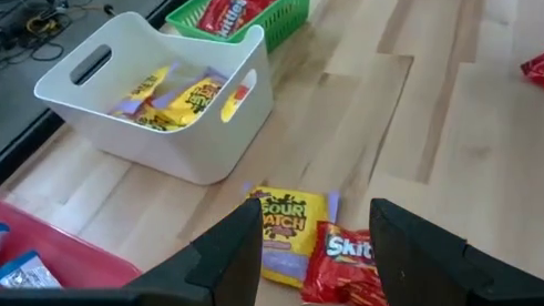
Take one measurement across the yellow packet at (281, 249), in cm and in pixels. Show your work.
True size ≈ 7.2 cm
Endpoints: (277, 282), (291, 190)
Size in the image = √((291 - 277)² + (282 - 190)²) = 93 px
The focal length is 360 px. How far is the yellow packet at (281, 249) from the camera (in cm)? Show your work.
Distance = focal length × true size / size in the image = 360 × 7.2 / 93 = 27.9 cm
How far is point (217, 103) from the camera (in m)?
0.28
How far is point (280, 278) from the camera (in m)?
0.25
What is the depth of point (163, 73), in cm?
39.9
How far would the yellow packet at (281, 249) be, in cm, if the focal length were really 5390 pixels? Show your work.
Distance = focal length × true size / size in the image = 5390 × 7.2 / 93 = 417.3 cm
